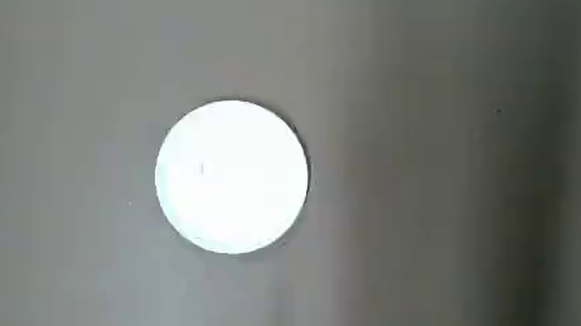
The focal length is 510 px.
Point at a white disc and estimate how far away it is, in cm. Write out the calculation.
Position in the image: (231, 172)
Edge pixels: (163, 143), (298, 210)
Span in the image = sqrt((298 - 163)^2 + (210 - 143)^2) = 151 px
Physical span ≈ 18.4 cm
Distance = focal length * physical span / span in the image = 510 * 18.4 / 151 = 62.1 cm
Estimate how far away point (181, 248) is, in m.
0.638
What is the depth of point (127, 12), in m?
0.615
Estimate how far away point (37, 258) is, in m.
0.641
